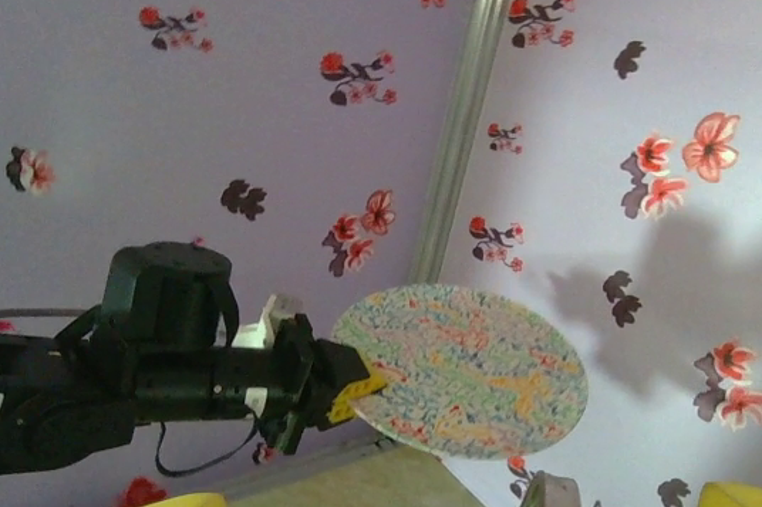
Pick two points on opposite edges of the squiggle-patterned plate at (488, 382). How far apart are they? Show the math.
Actual size ≈ 20.2 cm
Opposite edges: (381, 371), (583, 371)
Size in pixels = 583 - 381 = 202 px
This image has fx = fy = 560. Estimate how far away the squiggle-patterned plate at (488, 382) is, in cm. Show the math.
Depth = focal length · actual size / size in pixels = 560 · 20.2 / 202 = 56.0 cm
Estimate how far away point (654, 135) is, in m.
0.618
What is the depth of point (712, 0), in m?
0.562
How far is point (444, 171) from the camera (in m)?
0.821
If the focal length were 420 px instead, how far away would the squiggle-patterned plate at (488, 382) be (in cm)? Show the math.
Depth = focal length · actual size / size in pixels = 420 · 20.2 / 202 = 42.0 cm
